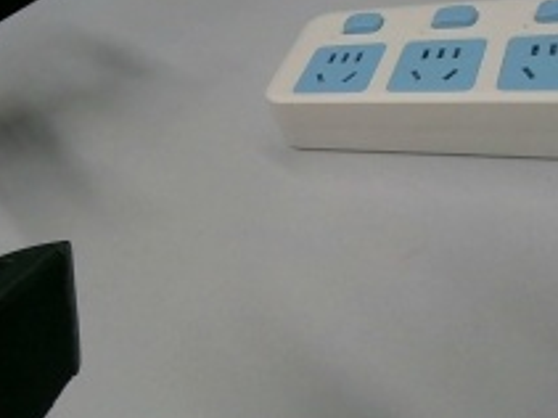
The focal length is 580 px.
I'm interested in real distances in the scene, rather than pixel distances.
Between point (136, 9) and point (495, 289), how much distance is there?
367mm

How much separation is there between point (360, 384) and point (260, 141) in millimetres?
139

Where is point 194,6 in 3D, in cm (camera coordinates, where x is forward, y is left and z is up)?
(41.2, 6.0, 14.4)

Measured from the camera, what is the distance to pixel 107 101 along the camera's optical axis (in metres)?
0.36

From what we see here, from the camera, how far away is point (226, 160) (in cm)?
28.0

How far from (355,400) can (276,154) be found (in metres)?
0.13

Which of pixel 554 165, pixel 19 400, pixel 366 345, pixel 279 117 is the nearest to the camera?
pixel 19 400

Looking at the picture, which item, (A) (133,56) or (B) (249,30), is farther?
(A) (133,56)

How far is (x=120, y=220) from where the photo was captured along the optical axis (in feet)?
0.91

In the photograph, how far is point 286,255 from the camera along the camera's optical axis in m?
0.23

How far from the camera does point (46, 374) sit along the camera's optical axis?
82mm

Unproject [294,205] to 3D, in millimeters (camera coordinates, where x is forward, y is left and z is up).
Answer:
(242, -7, 2)

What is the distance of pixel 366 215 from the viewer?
22.4 centimetres

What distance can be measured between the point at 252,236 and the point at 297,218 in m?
0.02

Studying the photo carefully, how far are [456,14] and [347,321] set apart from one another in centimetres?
13.6

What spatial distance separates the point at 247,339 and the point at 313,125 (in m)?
0.10

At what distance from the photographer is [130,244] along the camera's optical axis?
0.864ft

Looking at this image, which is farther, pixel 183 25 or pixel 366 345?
pixel 183 25

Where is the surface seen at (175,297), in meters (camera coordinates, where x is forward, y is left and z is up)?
(0.231, 0.041, -0.036)

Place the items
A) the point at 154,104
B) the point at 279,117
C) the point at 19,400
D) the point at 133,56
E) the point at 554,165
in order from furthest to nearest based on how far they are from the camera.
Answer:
the point at 133,56
the point at 154,104
the point at 279,117
the point at 554,165
the point at 19,400

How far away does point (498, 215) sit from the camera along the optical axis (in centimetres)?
20.1

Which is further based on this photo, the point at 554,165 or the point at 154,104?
the point at 154,104

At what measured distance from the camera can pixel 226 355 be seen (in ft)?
0.67
